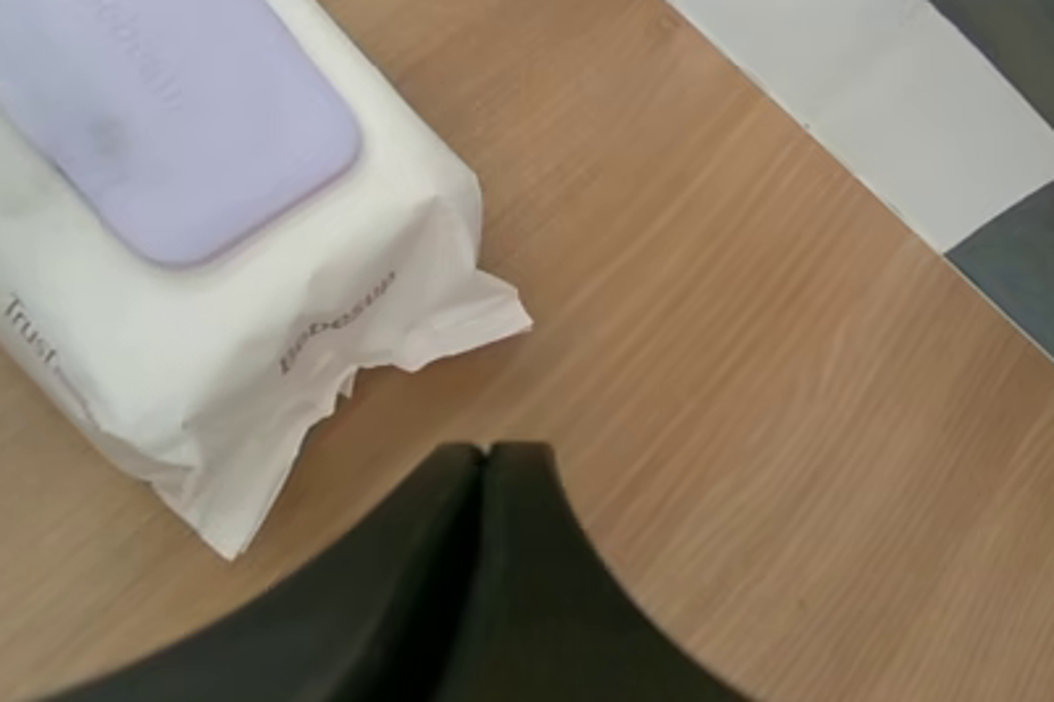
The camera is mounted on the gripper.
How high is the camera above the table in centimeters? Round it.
33 cm

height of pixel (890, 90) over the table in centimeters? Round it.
4 cm

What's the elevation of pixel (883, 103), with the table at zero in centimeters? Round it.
4 cm

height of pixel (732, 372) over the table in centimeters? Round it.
0 cm

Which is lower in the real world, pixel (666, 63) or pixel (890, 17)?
pixel (666, 63)

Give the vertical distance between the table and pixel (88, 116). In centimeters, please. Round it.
8 cm

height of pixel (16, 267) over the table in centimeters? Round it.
6 cm

